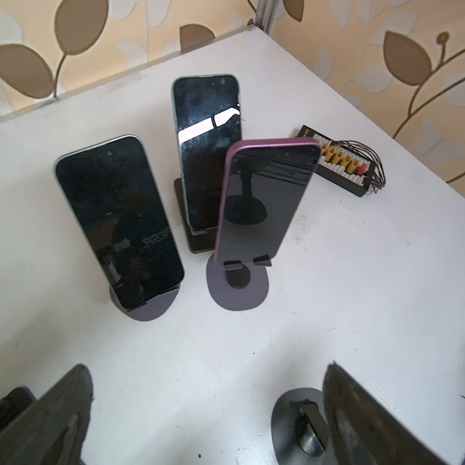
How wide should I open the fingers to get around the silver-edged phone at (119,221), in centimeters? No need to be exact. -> 7
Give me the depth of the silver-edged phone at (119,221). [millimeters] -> 225
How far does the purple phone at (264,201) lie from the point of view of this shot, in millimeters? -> 221
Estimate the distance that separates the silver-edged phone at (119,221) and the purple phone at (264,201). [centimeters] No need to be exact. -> 13
